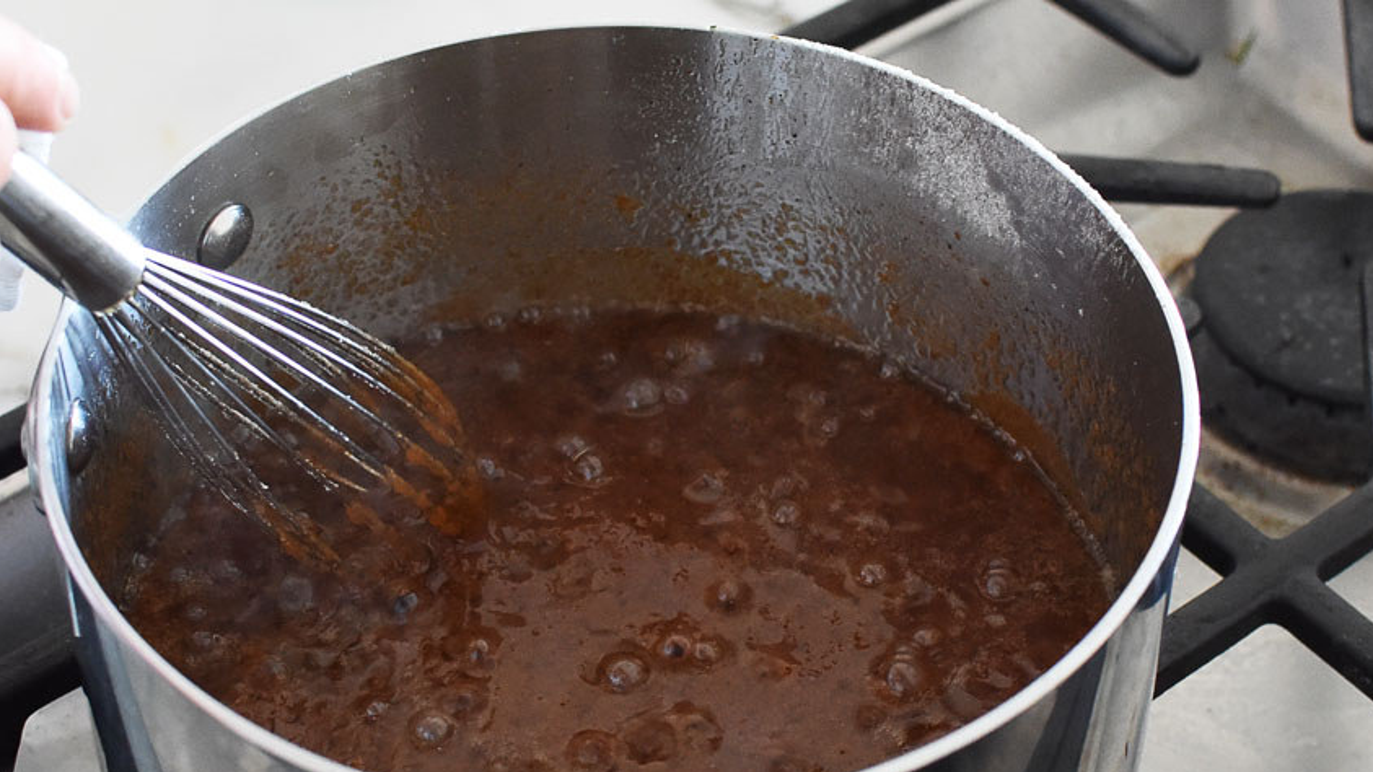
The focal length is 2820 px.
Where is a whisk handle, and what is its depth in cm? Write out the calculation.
Pixel: (65, 236)
Endpoints: (4, 184), (131, 293)
Apparent size = √((131 - 4)² + (293 - 184)²) = 167 px
Actual size ≈ 2.8 cm
Depth = focal length · actual size / apparent size = 2820 · 2.8 / 167 = 47.3 cm
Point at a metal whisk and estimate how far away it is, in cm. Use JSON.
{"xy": [243, 368], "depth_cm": 59.8}
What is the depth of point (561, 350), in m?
0.647
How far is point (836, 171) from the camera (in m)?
0.606
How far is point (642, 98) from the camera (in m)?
0.604
